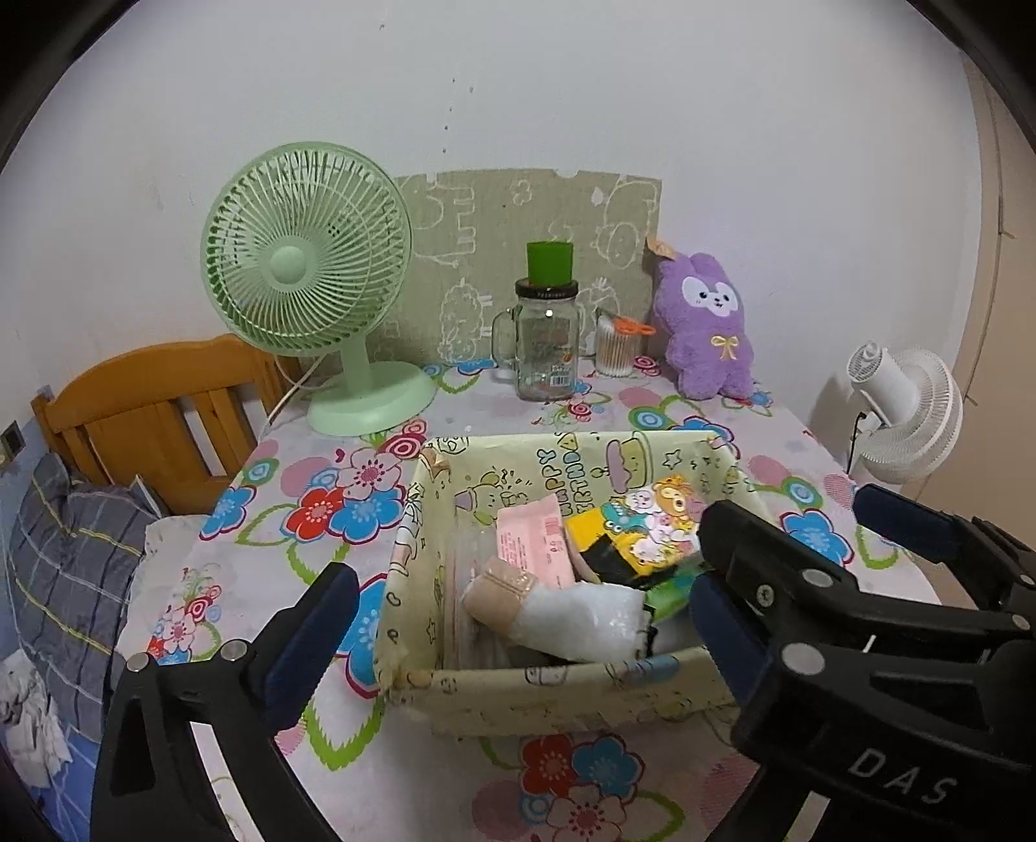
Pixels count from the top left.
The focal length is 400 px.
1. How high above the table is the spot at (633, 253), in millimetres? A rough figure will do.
163
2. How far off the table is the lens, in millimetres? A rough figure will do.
238
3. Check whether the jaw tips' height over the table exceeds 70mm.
Yes
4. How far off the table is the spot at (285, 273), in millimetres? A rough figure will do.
203
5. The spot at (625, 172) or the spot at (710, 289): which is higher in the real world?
spot at (625, 172)
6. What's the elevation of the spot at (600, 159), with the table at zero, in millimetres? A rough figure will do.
302
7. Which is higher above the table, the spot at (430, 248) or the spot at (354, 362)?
spot at (430, 248)
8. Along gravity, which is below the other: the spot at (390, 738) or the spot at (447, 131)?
spot at (390, 738)
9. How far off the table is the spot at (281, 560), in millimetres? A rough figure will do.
0
